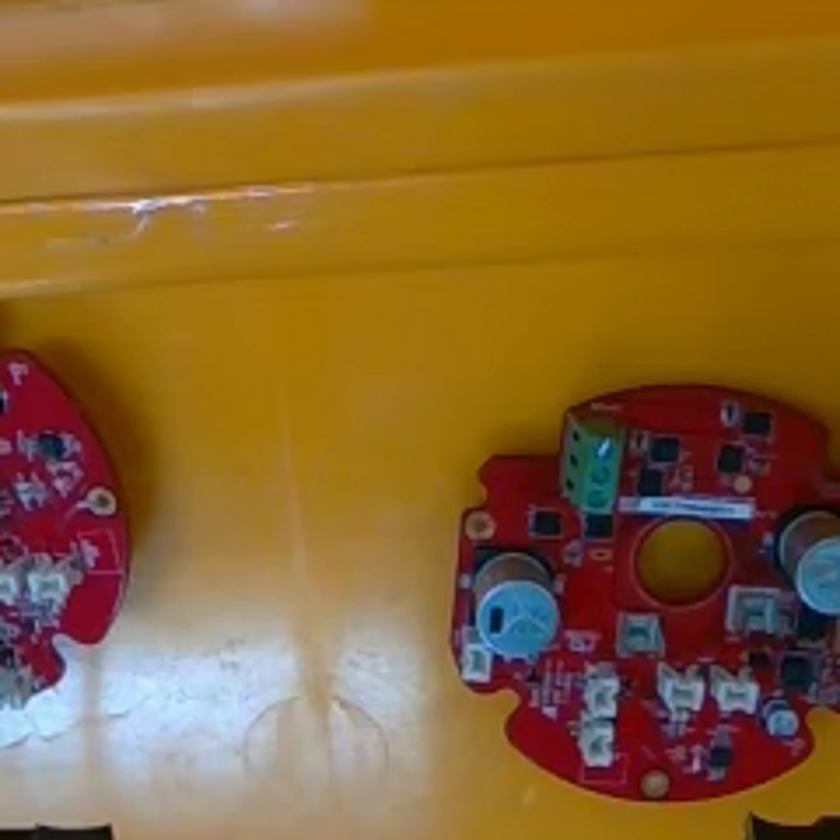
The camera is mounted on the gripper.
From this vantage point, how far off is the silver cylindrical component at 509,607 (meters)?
0.264 meters
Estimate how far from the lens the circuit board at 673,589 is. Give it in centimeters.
28.6 centimeters
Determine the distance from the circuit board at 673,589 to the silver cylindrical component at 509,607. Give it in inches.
1.6 inches
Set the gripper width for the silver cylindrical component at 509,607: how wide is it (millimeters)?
16 millimeters
